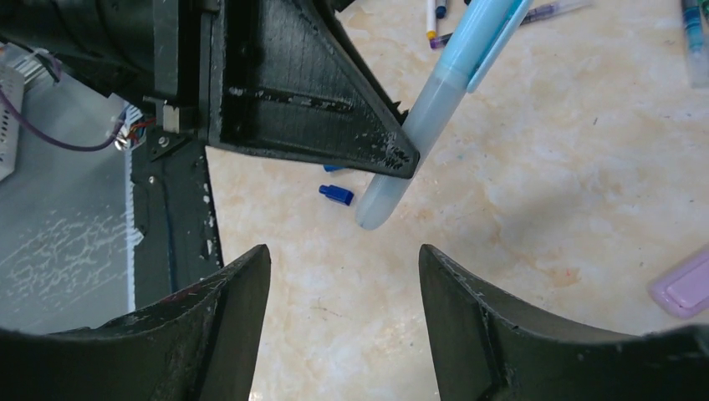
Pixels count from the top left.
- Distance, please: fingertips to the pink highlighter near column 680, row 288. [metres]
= 0.209
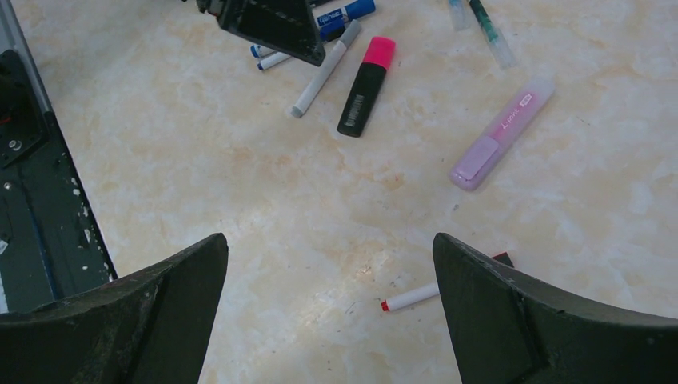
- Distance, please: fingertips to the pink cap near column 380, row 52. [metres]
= 0.252
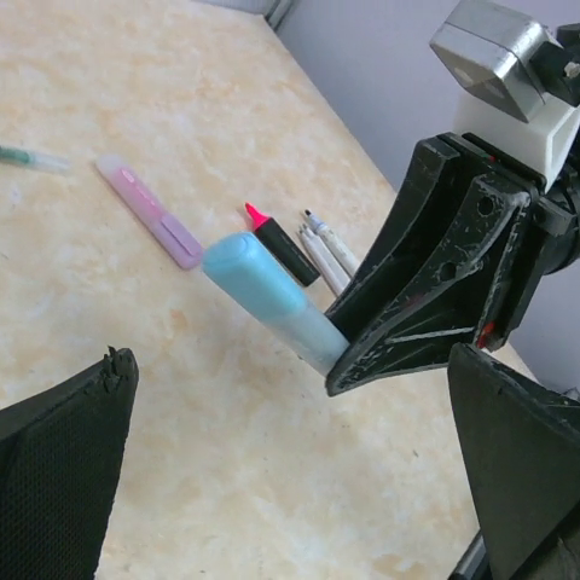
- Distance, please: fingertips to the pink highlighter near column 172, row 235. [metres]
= 0.295
